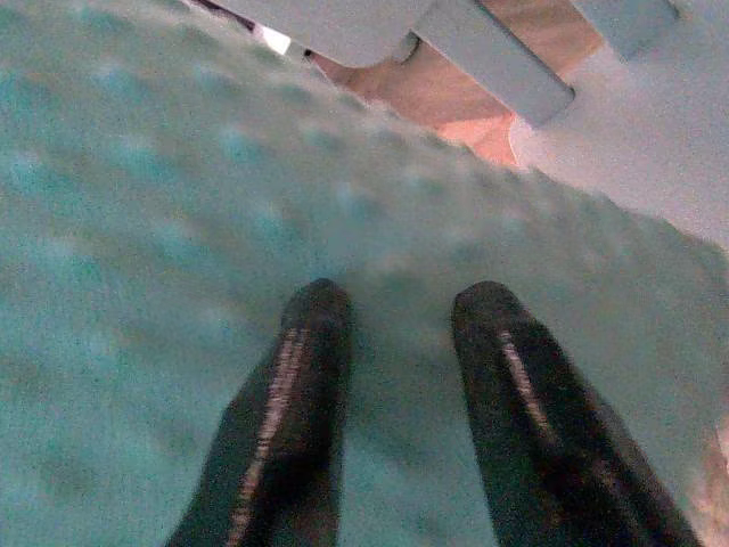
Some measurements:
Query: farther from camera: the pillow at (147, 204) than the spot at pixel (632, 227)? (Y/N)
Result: N.
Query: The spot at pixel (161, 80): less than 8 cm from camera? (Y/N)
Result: N.
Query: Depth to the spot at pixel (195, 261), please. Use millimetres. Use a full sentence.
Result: Measured from the camera, the spot at pixel (195, 261) is 97 mm away.
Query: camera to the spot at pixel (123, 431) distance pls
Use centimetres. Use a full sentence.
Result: The spot at pixel (123, 431) appears at a camera distance of 8.1 cm.
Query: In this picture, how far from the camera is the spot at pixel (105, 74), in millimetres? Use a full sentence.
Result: Looking through the camera, the spot at pixel (105, 74) is about 109 mm away.
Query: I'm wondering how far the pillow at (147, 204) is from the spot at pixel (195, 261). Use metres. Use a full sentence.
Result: The straight-line distance between the spot at pixel (195, 261) and the pillow at (147, 204) is 0.017 m.
